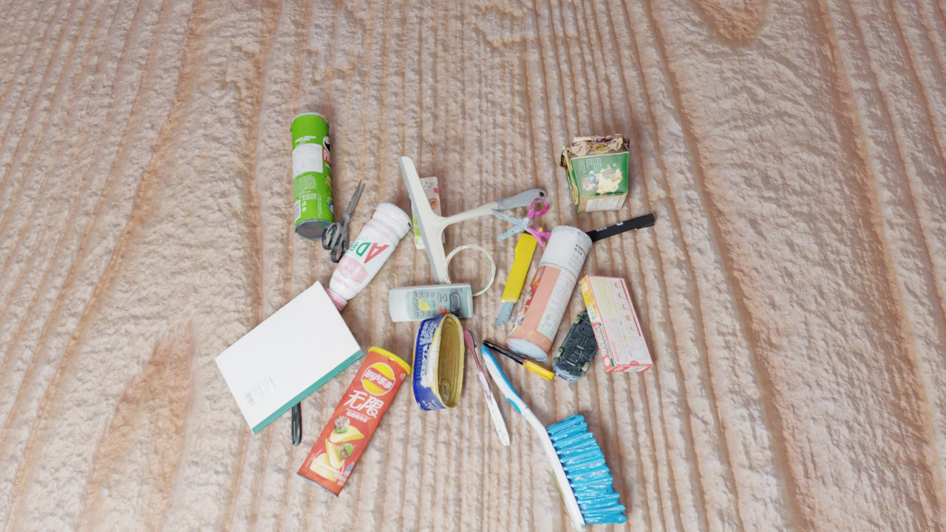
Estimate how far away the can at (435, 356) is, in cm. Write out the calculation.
Edge pixels: (440, 316), (436, 410)
Actual span across the view ≈ 14.2 cm
Apparent span = √((440 - 436)² + (410 - 316)²) = 94 px
Focal length ≈ 680 px
Distance = focal length × actual span / apparent span = 680 × 14.2 / 94 = 102.7 cm
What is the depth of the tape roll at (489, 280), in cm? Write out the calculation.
Edge pixels: (472, 244), (472, 296)
Actual span across the view ≈ 8.5 cm
Apparent span = 296 - 244 = 52 px
Distance = focal length × actual span / apparent span = 680 × 8.5 / 52 = 111.2 cm
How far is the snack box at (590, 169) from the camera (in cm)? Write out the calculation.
Edge pixels: (595, 135), (595, 211)
Actual span across the view ≈ 13.0 cm
Apparent span = 211 - 135 = 76 px
Distance = focal length × actual span / apparent span = 680 × 13.0 / 76 = 116.3 cm
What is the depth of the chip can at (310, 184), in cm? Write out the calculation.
Edge pixels: (310, 113), (314, 240)
Actual span across the view ≈ 22.7 cm
Apparent span = √((314 - 310)² + (240 - 113)²) = 127 px
Distance = focal length × actual span / apparent span = 680 × 22.7 / 127 = 121.5 cm
